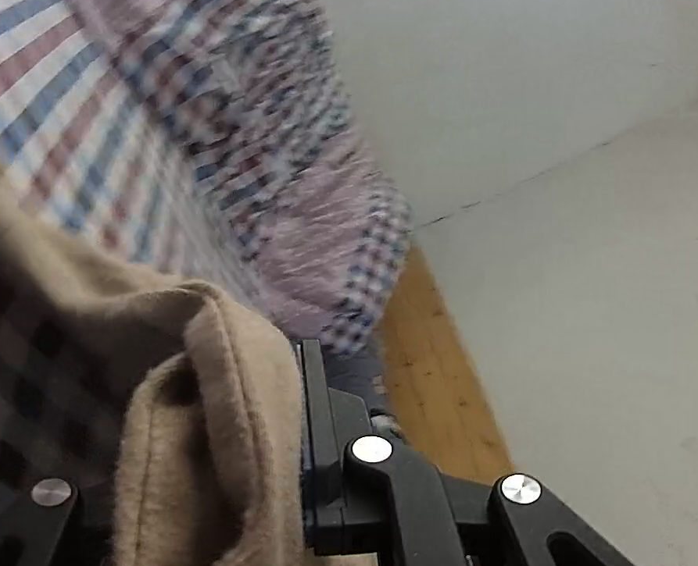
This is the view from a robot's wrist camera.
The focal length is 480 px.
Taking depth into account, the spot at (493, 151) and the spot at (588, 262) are 0.58m apart.
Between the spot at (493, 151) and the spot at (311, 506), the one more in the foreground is the spot at (311, 506).
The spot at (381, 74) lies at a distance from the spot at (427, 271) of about 0.72m.
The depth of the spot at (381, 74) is 1.50m.
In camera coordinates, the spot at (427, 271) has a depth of 1.76m.
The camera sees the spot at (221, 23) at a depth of 0.78m.
